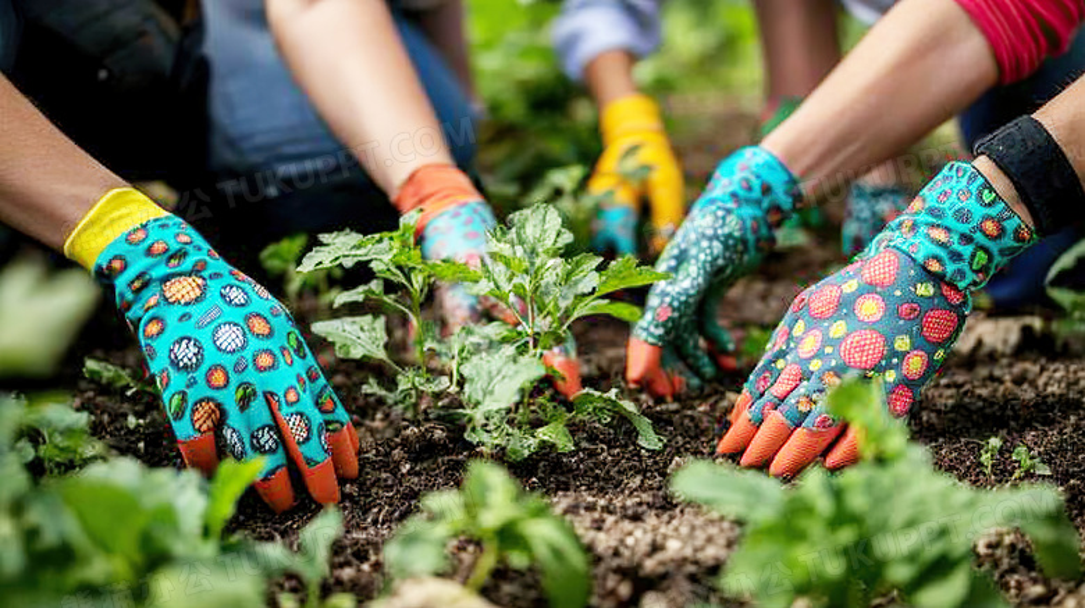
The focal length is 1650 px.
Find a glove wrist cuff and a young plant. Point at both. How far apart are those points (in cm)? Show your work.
Glove wrist cuff: pixel (959, 228), depth ≈ 106.2 cm
Young plant: pixel (551, 280), depth ≈ 103.2 cm
Gap in the image plane ≈ 26.4 cm
Depth gap = 106.2 - 103.2 = 3.0 cm
Straight-line distance = sqrt(gap in the image plane^2 + depth gap^2) = sqrt(26.4^2 + 3.0^2) = 26.6 cm
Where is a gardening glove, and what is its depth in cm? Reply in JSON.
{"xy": [875, 322], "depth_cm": 104.9}
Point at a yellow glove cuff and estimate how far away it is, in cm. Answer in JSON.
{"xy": [109, 224], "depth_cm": 105.1}
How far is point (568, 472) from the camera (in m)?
1.037
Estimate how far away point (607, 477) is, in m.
1.032
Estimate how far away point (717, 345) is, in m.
1.232
